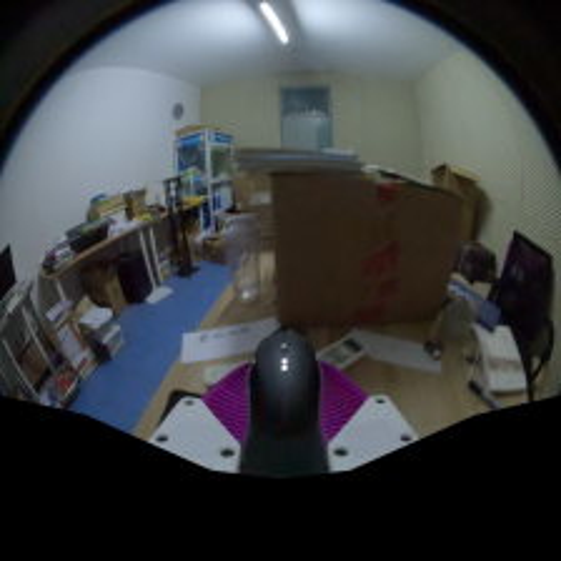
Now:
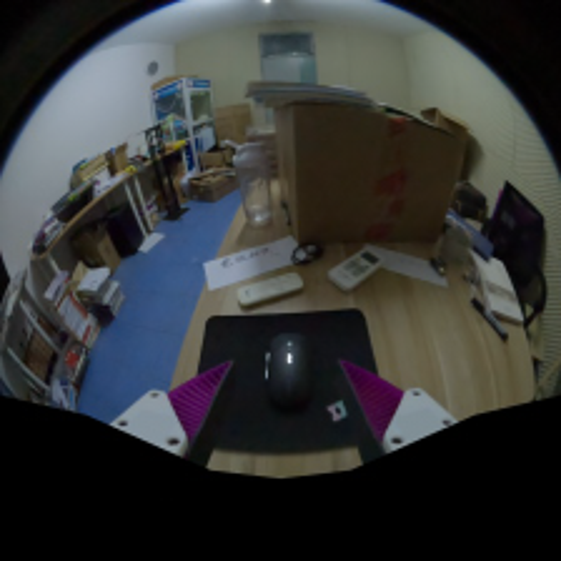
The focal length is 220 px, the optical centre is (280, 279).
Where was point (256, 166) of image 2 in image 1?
[240, 241]
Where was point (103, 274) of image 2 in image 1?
[106, 314]
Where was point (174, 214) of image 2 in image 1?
[185, 271]
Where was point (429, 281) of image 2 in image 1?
[420, 368]
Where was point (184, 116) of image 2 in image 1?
[204, 171]
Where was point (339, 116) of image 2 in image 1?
[321, 187]
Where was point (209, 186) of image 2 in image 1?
[221, 249]
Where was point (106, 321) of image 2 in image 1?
[103, 360]
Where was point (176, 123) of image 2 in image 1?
[196, 178]
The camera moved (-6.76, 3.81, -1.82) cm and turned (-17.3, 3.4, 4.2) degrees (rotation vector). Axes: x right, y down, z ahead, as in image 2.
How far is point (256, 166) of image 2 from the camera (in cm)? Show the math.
In image 1: (240, 241)
Lens distortion: too large to triangulate
Estimated depth ~ 44.2 cm
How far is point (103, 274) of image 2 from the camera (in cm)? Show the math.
In image 1: (106, 314)
Lens distortion: too large to triangulate
Estimated depth ~ 112.1 cm
